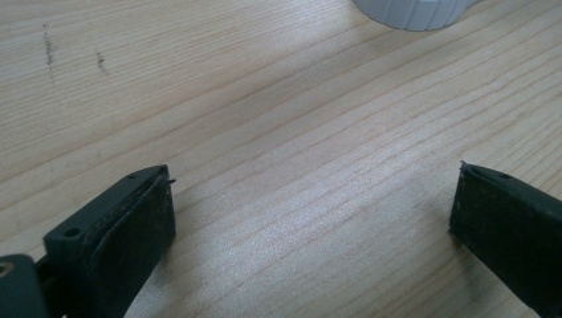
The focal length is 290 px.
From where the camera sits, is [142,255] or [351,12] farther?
[351,12]

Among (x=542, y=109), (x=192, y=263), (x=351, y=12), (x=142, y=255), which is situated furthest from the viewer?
(x=351, y=12)

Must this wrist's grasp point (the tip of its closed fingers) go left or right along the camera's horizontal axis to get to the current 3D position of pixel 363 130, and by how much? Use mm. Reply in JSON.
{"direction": "right", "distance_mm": 22}

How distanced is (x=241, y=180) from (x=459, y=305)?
78 millimetres

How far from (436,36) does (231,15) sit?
0.10 meters

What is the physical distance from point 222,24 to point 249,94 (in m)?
0.05

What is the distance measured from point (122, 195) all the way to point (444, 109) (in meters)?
0.12

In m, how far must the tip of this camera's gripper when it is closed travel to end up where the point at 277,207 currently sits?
0.02

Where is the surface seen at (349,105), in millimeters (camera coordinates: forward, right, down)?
(118, 29, -22)

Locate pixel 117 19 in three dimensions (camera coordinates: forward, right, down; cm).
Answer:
(14.2, -8.1, -7.0)

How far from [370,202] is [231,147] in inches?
2.13

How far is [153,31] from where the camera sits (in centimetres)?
13.8

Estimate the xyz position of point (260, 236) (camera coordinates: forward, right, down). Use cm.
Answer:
(9.4, -0.6, 2.6)

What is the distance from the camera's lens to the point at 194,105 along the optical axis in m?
0.12

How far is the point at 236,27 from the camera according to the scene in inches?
5.49

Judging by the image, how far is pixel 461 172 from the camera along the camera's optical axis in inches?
3.14

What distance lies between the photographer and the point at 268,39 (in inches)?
5.34

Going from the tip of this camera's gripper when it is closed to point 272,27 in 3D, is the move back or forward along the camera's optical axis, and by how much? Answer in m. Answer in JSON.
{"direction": "forward", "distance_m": 0.027}

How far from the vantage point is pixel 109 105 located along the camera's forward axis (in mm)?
118

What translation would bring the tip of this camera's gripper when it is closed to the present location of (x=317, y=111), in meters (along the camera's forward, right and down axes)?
(0.004, 0.005, -0.025)

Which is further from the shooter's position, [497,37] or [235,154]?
[497,37]

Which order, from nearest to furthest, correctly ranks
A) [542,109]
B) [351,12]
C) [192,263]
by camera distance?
[192,263] → [542,109] → [351,12]

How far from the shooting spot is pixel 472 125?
0.370 feet

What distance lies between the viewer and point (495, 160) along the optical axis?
106 millimetres

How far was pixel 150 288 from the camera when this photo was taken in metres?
0.09

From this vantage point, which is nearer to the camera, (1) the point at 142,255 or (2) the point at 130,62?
(1) the point at 142,255

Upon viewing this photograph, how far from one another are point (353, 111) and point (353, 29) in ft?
0.16
